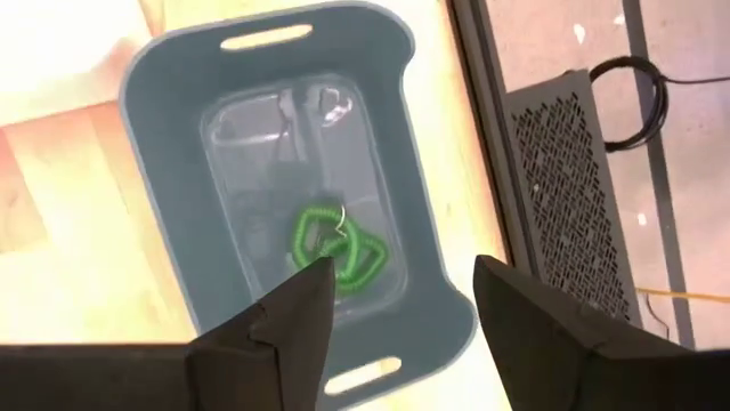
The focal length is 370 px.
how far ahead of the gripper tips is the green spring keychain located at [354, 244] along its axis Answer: 0.135 metres
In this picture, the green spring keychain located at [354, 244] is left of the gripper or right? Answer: Left
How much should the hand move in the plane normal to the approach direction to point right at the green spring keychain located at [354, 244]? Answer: 0.019 metres to the left, 0.059 metres down
